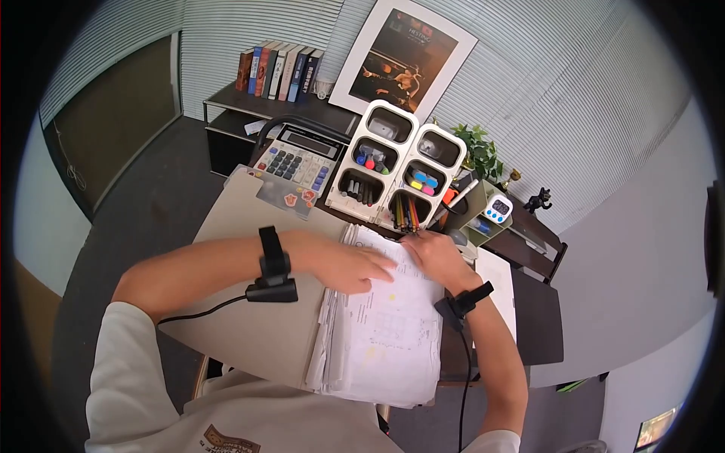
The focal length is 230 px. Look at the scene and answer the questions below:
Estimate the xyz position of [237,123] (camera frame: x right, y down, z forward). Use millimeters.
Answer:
(-644, -571, 908)

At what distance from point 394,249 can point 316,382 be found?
0.281m

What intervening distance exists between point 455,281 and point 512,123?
1.146 meters

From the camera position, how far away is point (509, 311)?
61.8 centimetres

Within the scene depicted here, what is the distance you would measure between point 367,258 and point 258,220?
0.182 meters

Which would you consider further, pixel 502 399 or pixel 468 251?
pixel 468 251

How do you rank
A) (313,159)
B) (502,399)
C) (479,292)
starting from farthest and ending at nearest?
(313,159), (479,292), (502,399)

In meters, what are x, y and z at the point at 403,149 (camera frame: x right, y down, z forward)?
(0.064, -0.164, 0.400)

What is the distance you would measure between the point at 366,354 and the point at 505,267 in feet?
1.966

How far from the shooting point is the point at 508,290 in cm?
65.5

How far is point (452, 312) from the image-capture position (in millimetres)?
384

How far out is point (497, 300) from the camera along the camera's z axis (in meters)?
0.631

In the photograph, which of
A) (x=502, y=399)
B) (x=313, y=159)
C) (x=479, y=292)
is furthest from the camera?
(x=313, y=159)

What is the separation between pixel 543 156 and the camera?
3.489ft

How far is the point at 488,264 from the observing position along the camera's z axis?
69.1 cm

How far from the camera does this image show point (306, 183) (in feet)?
1.436

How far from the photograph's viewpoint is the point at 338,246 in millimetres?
310

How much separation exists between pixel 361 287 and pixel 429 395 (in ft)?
0.745

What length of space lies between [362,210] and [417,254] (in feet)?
0.448

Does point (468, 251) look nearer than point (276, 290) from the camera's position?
No

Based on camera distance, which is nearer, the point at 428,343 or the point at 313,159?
the point at 428,343

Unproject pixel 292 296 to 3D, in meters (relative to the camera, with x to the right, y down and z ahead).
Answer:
(-0.100, 0.075, 0.285)

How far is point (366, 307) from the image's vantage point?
37.8 cm
